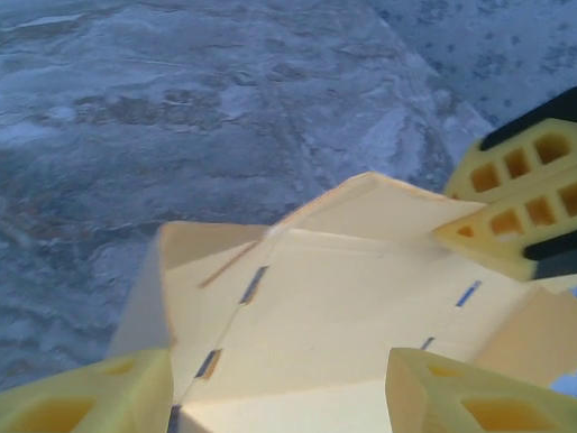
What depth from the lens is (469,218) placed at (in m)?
0.167

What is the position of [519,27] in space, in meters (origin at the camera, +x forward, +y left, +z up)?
(0.592, -0.310, 0.254)

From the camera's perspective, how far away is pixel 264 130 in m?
0.375

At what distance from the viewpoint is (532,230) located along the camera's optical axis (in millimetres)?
151

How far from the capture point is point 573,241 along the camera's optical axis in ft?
0.466

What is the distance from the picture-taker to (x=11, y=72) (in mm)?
283

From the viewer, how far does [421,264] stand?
0.196m

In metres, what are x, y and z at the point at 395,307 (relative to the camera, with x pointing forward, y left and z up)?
(0.215, -0.051, -0.044)

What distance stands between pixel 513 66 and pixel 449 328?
0.505m

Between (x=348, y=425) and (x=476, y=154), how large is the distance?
0.546 ft

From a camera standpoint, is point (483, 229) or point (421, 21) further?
point (421, 21)

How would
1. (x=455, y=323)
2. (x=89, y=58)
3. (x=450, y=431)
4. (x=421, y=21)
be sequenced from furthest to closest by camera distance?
(x=421, y=21) > (x=89, y=58) > (x=455, y=323) > (x=450, y=431)

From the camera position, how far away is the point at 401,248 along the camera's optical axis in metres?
0.180

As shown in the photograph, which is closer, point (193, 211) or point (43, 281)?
point (43, 281)

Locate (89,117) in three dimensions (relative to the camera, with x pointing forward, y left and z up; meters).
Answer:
(0.295, 0.137, 0.068)

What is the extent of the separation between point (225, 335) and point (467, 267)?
12.2cm

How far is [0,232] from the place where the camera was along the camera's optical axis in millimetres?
229

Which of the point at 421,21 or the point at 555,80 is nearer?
the point at 555,80

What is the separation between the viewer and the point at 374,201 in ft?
0.451

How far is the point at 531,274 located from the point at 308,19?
44.8 cm

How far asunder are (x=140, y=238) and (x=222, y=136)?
11.8cm

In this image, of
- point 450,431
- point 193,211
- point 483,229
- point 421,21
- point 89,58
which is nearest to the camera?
point 450,431

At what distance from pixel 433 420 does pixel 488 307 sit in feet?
0.706
